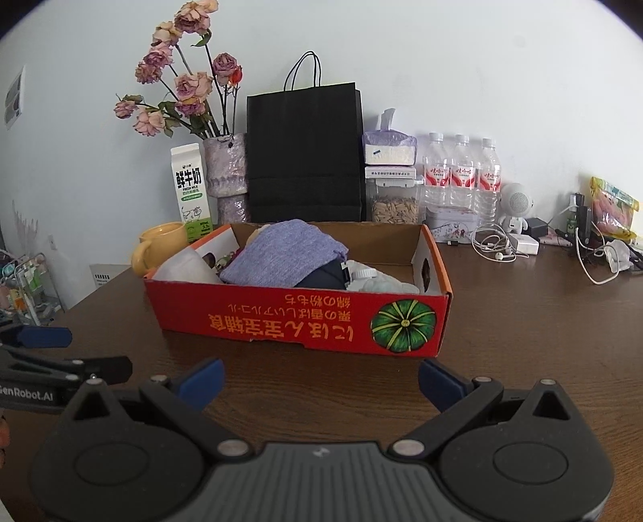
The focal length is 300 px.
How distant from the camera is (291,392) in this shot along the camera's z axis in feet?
0.805

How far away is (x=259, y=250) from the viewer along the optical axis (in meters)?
0.334

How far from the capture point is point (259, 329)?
29.4 cm

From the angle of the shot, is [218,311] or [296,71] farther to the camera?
[296,71]

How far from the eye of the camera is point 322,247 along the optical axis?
353mm

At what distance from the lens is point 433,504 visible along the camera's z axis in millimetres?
38

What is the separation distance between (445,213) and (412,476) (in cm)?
57.9

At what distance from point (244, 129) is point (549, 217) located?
83.0 cm

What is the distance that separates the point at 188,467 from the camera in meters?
0.046

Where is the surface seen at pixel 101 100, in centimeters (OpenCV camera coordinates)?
(-81.9, -70.3, 70.7)

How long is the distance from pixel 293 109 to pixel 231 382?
1.805 ft

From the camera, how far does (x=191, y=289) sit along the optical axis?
287 millimetres

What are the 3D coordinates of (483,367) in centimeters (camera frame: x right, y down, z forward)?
(15.6, 7.5, 25.3)

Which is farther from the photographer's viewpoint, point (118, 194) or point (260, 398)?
point (118, 194)

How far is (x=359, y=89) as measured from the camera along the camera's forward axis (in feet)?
1.893

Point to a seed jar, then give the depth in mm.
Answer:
(394,208), 579 mm

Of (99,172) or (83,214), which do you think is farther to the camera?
(83,214)

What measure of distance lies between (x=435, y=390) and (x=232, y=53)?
86.3cm
